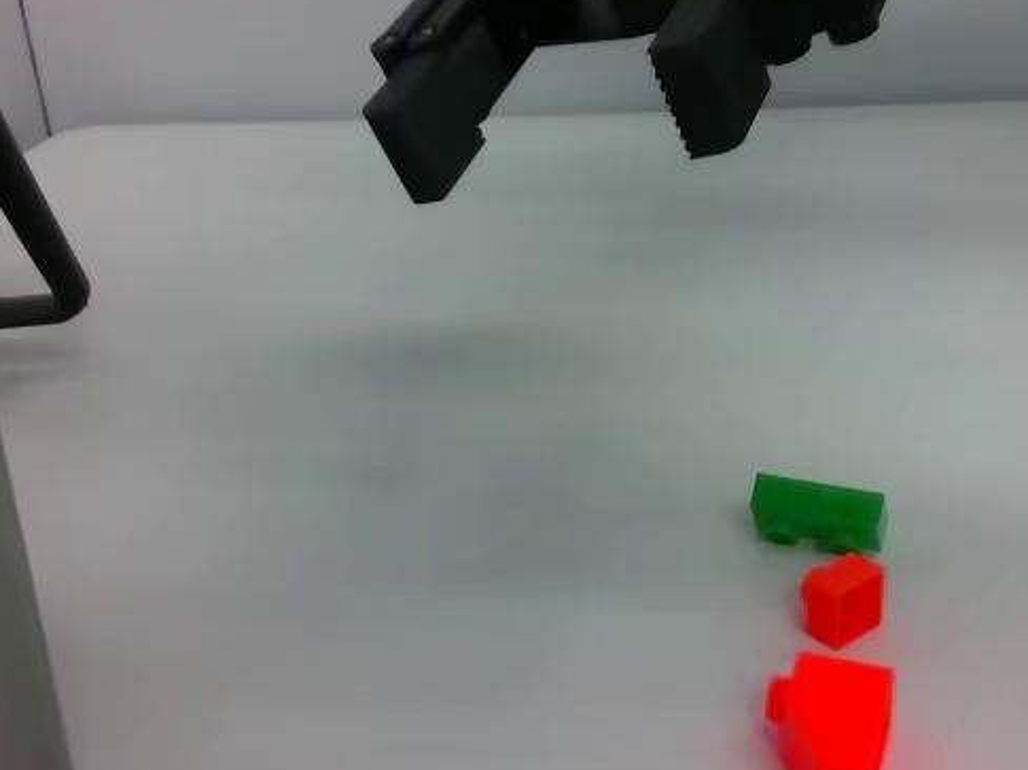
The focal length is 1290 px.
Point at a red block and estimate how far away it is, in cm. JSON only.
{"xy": [836, 722], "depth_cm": 25.1}
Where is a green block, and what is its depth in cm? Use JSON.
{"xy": [819, 508], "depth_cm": 32.0}
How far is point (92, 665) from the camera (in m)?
0.302
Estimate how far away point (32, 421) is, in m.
0.418
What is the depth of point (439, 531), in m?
0.345
